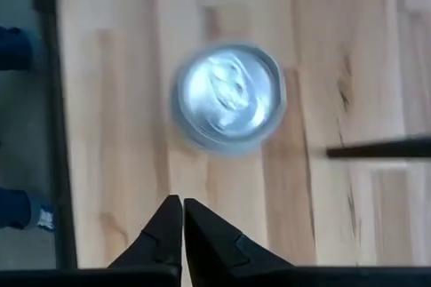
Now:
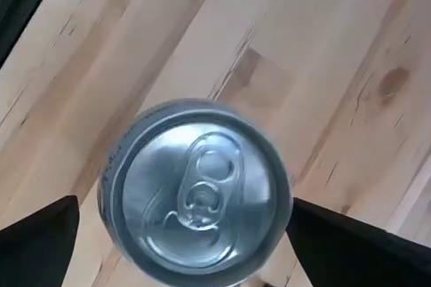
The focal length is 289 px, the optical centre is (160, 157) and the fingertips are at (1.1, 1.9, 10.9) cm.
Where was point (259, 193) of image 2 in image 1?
[257, 69]
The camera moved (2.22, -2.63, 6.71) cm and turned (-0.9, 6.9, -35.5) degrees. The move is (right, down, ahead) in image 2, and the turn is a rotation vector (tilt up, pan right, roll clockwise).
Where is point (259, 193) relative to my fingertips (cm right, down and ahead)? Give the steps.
In image 1: (257, 69)
Lens distortion: small
Corrected for the turn = (257, 69) rotated by (0.9, -6.9, 35.5) degrees = (255, 128)
Shift in y = 128 − 193 = -65 px
Pixels from centre = 128 − 157 = -29 px
Depth = (focal length × move down − pixels from centre × move ahead) / shift = (289 × (-2.63) − (-29) × 6.71) / (-65) = (-760.07 − (-194.59)) / (-65) = -565.48 / (-65) = 8.7 cm
Right of the camera = (x − centre x) × depth / focal length = (259 − 160) × 8.7 / 289 = 3.0 cm
Down from the camera = (y − centre y) × depth / focal length = (193 − 157) × 8.7 / 289 = 1.1 cm
From the fingertips = (right, down, depth) − fingertips = (3.0, 1.1, 8.7) − (1.1, 1.9, 10.9) = (1.9, -0.8, -2.2) cm
Would closing now pinch that exact spot? maybe
